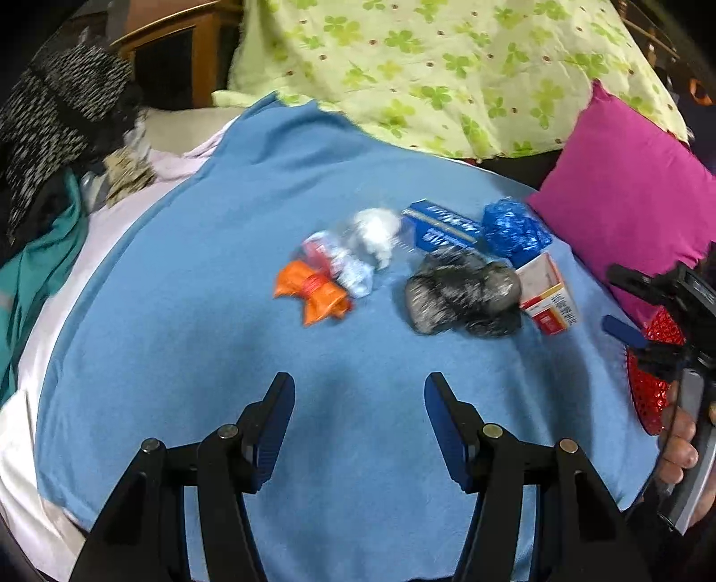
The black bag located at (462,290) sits twenty-three centimetres from the camera.
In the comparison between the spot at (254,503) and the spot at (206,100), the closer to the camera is the spot at (254,503).
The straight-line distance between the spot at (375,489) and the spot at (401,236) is twenty-six centimetres.
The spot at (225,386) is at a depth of nineteen centimetres.
